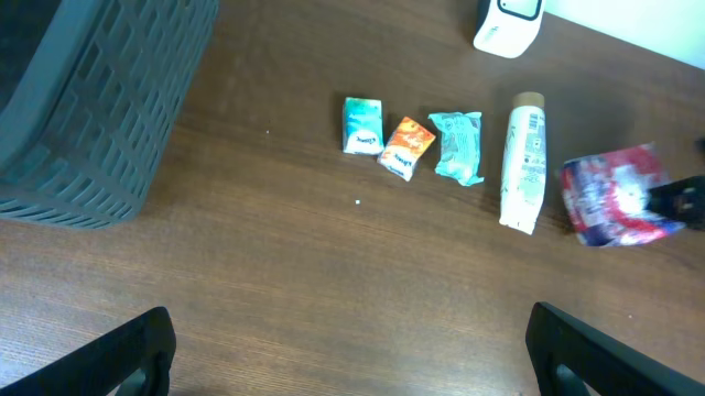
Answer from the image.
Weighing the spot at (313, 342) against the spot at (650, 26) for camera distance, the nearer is the spot at (313, 342).
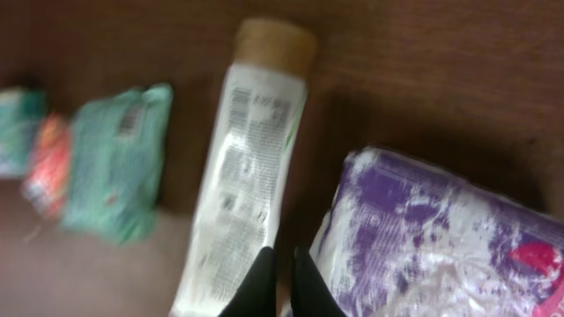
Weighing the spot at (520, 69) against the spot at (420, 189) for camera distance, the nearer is the spot at (420, 189).
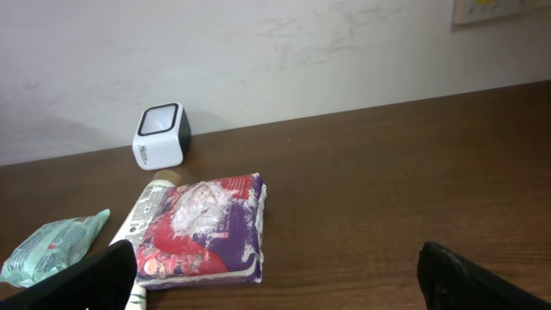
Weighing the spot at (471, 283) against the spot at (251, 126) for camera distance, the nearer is the spot at (471, 283).
